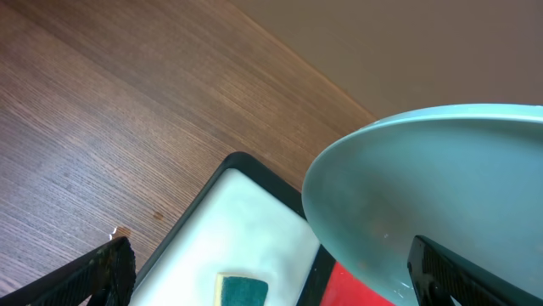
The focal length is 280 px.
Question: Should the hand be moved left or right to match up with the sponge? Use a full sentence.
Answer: To reach the sponge, the hand has to go left.

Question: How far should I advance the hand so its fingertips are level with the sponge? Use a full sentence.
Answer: The axial distance from the jaws to the sponge is 127 millimetres.

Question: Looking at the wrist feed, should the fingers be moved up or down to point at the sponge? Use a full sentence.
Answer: Pointing the TCP at the sponge means moving it in the image down.

